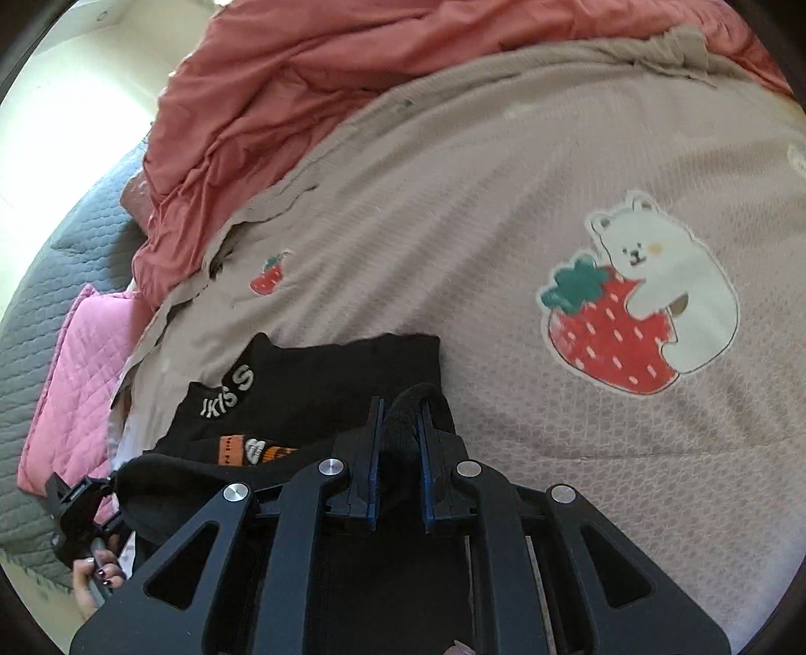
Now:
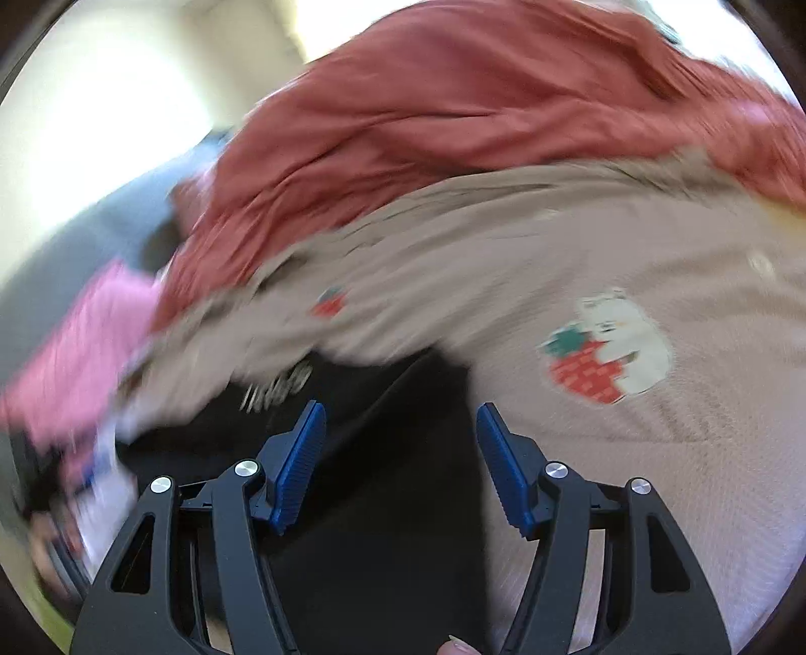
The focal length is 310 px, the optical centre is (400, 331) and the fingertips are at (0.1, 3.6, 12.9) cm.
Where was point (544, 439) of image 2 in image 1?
[557, 458]
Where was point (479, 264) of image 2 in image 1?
[437, 184]
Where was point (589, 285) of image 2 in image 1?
[596, 192]
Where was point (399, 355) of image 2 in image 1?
[346, 328]
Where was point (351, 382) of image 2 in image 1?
[297, 369]
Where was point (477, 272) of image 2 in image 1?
[435, 195]
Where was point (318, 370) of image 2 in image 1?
[262, 362]
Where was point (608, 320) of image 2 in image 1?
[636, 243]
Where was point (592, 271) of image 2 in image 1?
[597, 172]
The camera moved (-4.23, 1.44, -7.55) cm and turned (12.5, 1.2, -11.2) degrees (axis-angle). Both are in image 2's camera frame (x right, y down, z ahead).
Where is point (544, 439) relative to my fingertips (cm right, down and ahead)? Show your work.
Match in image 1: (557, 458)
Lens distortion: significant, but it mostly cancels in the depth
Corrected for the turn = (557, 458) rotated by (-12.5, -1.2, 11.2) degrees = (532, 577)
Disparity in y = 577 − 439 = 138 px
Pixels from centre = 577 − 331 = 246 px
Depth = (focal length × move down − pixels from centre × move ahead) ÷ disparity = (310 × 1.44 − 246 × (-7.55)) ÷ 138 = (446.4 − (-1857.3)) ÷ 138 = 2303.7 ÷ 138 = 16.7 cm
Right of the camera ≈ 8.9 cm
Down from the camera ≈ 6.7 cm
Offset = (right, down, depth) − fingertips = (8.9, 6.7, 16.7) − (0.1, 3.6, 12.9) = (8.8, 3.1, 3.8) cm
Between the fingers? no
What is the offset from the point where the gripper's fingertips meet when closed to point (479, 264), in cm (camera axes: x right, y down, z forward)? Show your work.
Match in image 1: (437, 184)
Lens distortion: small
Corrected for the turn = (437, 184) rotated by (-12.5, -1.2, 11.2) degrees = (448, 268)
Disparity in x = 448 − 479 = -31 px
Pixels from centre = 448 − 400 = 48 px
Depth = (focal length × move right − pixels from centre × move ahead) ÷ disparity = (310 × (-4.23) − 48 × (-7.55)) ÷ (-31) = (-1311.3 − (-362.4)) ÷ (-31) = -948.9 ÷ (-31) = 30.6 cm
Right of the camera ≈ 8.1 cm
Down from the camera ≈ -6.9 cm
Offset = (right, down, depth) − fingertips = (8.1, -6.9, 30.6) − (0.1, 3.6, 12.9) = (8.0, -10.5, 17.7) cm
Between the fingers? no
